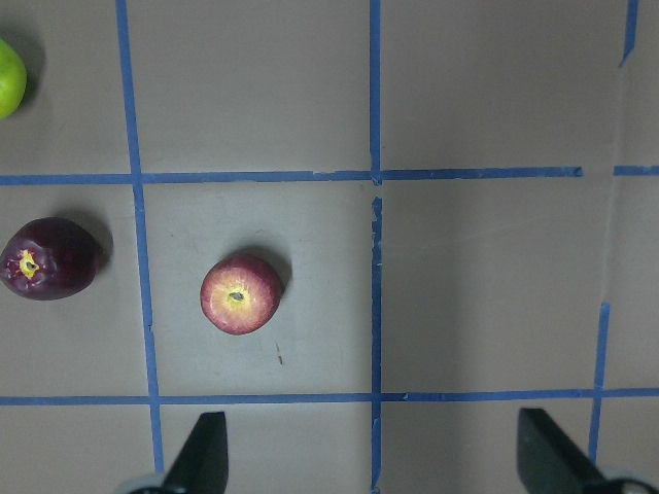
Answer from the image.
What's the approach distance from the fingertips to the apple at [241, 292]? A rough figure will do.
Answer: 27 centimeters.
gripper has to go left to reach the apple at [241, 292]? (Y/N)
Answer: Y.
